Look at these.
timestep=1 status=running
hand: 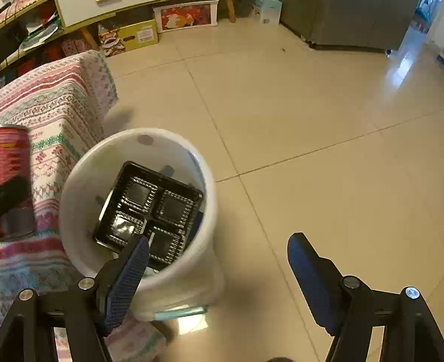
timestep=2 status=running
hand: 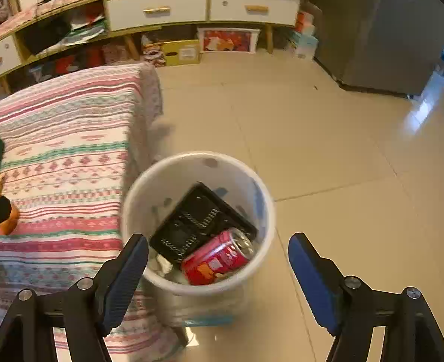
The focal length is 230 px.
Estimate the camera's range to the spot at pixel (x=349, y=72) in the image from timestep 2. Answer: It's roughly 95.2 cm from the lens.
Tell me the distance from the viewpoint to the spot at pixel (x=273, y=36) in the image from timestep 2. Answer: Maybe 115.6 cm.
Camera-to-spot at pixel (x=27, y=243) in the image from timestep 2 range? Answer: 20.3 cm.
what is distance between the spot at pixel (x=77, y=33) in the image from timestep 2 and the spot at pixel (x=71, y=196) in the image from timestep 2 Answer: 101.8 cm
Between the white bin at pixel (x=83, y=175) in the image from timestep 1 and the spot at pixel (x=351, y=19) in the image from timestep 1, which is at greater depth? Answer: I think the spot at pixel (x=351, y=19) in the image from timestep 1.
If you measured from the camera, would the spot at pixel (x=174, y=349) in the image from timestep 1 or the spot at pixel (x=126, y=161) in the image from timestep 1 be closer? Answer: I'd say the spot at pixel (x=126, y=161) in the image from timestep 1.
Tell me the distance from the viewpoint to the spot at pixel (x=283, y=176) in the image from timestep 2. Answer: Maybe 68.6 cm.
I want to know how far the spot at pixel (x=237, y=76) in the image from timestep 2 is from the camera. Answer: That's 99.3 cm.
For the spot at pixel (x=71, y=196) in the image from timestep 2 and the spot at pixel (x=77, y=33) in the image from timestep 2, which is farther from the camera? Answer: The spot at pixel (x=77, y=33) in the image from timestep 2 is more distant.
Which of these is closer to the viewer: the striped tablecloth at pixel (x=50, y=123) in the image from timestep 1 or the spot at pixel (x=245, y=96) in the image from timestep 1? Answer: Looks like the striped tablecloth at pixel (x=50, y=123) in the image from timestep 1.
